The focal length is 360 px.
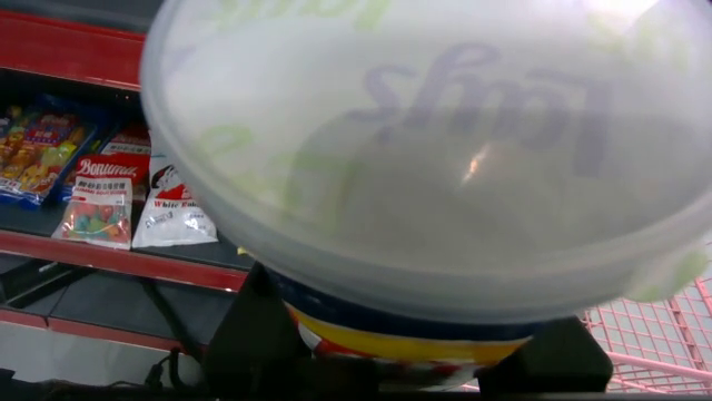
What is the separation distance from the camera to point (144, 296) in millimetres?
958

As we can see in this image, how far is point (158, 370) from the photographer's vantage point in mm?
892

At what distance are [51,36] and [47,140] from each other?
549 mm

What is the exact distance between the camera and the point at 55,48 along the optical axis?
0.258 meters

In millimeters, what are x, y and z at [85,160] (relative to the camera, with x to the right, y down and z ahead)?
(-477, -70, 648)

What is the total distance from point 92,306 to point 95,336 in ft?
0.272

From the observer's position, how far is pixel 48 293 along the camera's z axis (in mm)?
953

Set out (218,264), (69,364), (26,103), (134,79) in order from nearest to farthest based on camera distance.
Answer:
(134,79)
(218,264)
(26,103)
(69,364)

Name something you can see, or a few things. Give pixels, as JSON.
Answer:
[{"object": "pink wire cart", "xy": [656, 333]}, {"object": "chips can", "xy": [423, 167]}]

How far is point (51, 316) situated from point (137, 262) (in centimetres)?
55.0

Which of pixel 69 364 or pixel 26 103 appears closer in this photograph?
pixel 26 103

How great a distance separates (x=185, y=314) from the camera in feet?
3.094

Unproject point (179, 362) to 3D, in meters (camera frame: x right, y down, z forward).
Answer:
(-0.426, 0.399, 0.894)

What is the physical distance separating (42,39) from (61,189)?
1.630ft

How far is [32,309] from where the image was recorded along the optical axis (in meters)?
0.937

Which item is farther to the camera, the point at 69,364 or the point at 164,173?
the point at 69,364

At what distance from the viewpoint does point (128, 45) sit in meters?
0.253

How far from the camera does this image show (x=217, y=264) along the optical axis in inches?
23.80
